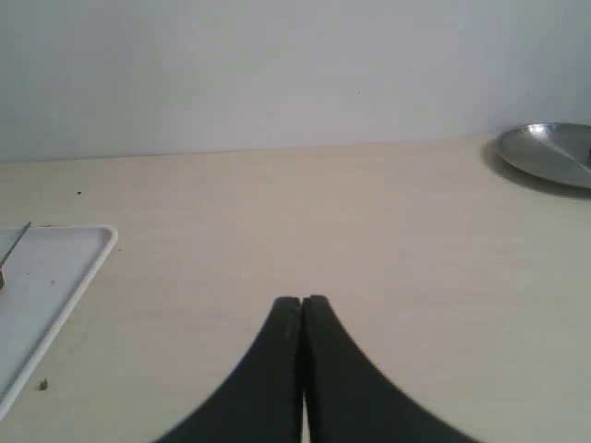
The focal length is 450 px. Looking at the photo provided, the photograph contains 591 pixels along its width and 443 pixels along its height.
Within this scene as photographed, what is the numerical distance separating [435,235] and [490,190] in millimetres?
124

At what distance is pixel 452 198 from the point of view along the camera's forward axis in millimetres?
528

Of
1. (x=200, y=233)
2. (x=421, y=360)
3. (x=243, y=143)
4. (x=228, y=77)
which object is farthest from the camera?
(x=243, y=143)

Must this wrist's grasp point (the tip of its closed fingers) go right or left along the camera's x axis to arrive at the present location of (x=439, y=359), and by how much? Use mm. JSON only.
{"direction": "right", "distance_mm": 104}

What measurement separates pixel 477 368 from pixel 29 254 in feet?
1.39

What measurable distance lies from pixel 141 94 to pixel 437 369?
50.9 cm

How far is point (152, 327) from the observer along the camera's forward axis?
375mm

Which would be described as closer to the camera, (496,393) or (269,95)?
(496,393)

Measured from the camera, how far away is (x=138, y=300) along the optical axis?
1.318 feet

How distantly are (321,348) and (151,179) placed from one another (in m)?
0.55

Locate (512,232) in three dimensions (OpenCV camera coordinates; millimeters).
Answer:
(221, 29, 464)

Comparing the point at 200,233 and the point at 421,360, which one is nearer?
the point at 421,360

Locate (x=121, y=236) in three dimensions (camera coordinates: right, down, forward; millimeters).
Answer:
(-183, 36, 486)

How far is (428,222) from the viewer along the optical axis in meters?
0.49

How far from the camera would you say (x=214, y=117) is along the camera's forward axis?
649 mm

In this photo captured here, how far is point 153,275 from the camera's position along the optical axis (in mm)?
431

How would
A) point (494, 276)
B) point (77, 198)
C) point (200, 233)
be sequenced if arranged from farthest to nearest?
point (77, 198) > point (200, 233) > point (494, 276)

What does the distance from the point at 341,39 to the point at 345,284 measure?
0.34 meters

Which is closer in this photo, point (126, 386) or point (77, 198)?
point (126, 386)

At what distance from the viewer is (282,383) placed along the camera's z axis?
78mm

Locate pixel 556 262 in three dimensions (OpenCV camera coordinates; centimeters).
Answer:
(23.9, 5.4, 41.8)

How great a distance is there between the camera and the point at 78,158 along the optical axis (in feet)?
2.24

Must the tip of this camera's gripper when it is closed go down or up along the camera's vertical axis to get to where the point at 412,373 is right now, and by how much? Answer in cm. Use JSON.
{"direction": "down", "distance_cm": 8.6}

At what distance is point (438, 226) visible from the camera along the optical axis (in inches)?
18.87

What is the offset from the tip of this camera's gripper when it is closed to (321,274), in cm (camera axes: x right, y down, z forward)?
(2.5, 3.3, 30.4)

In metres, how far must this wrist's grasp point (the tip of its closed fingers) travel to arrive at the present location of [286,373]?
0.04

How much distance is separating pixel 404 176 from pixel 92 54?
1.417ft
